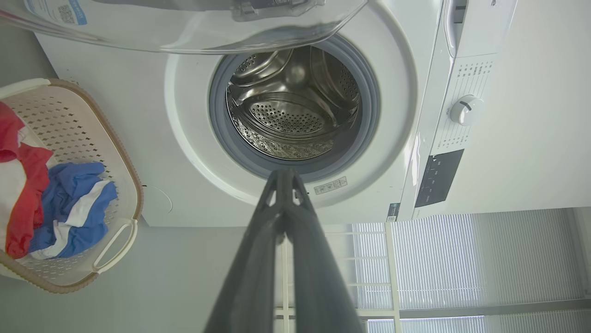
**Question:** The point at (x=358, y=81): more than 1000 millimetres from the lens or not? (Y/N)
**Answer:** N

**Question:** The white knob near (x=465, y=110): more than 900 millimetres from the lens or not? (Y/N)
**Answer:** N

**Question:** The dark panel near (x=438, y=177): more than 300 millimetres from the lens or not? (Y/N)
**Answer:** Y

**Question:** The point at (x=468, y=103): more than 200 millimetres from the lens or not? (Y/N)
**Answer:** Y

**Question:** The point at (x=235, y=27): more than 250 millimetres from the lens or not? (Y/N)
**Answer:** Y

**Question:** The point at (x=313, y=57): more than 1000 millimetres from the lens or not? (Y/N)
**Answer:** N

